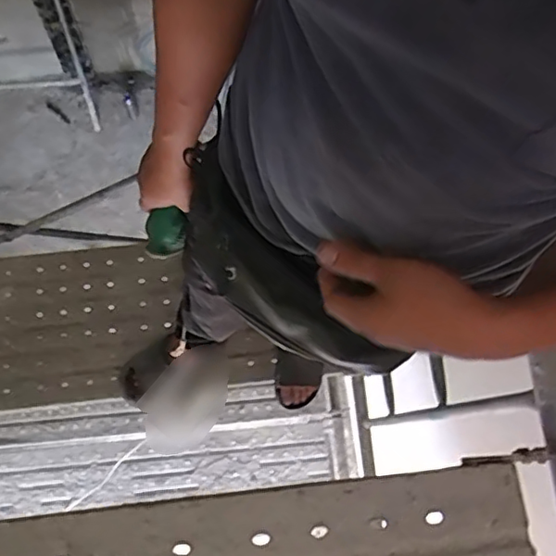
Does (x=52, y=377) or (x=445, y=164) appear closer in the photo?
(x=445, y=164)

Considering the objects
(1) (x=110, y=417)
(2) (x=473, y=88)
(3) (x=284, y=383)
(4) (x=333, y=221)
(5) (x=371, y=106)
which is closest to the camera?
(2) (x=473, y=88)

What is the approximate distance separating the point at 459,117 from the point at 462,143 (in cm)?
2.2

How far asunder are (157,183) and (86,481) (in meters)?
1.698

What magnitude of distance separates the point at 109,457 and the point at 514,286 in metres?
1.883

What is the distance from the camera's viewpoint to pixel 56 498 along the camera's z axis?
206.5 centimetres

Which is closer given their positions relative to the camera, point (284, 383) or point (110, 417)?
point (284, 383)

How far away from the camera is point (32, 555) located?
580mm

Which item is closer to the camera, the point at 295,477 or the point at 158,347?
the point at 158,347

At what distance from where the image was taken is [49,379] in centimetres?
141.1

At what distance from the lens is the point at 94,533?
58.6cm

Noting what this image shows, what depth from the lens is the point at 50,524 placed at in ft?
1.922

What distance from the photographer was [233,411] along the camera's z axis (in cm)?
219.1

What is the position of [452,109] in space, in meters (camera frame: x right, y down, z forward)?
(0.096, -0.092, 0.319)

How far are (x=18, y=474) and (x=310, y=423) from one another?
1089mm

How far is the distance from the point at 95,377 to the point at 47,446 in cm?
88.2

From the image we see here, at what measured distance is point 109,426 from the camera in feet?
7.022

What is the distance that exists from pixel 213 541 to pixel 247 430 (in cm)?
166.3

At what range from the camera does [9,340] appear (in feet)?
4.685

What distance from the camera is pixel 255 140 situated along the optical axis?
487 millimetres

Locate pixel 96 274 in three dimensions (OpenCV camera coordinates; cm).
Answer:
(-45.9, -0.8, 147.3)

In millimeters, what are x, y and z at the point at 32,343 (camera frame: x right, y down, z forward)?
(-602, 160, 1428)

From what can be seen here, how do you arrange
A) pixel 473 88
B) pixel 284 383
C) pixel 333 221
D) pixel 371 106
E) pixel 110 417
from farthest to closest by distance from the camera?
pixel 110 417 → pixel 284 383 → pixel 333 221 → pixel 371 106 → pixel 473 88
